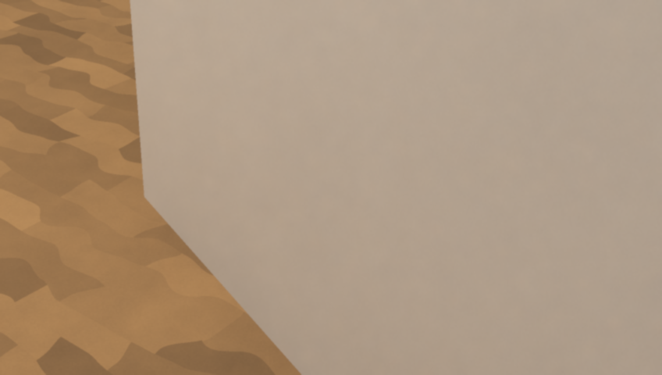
[request] How far are the point at (x=521, y=258) and the point at (x=544, y=226) from each other? Measure in centimeters.
[reply] 1.4
[request] Quick one: depth of the point at (x=499, y=104)? Measure in centimeters.
[reply] 22.6
[request] Depth of the point at (x=544, y=226) from the viewer? Measure in centimeters.
[reply] 22.3
[request] Tell me how far into the scene the point at (x=601, y=262) sits, measured from the camera. Measure in centimeters.
[reply] 20.9
[request] Compare the depth of the point at (x=169, y=76) and the point at (x=521, y=258). Which is farther?
[reply] point at (x=169, y=76)
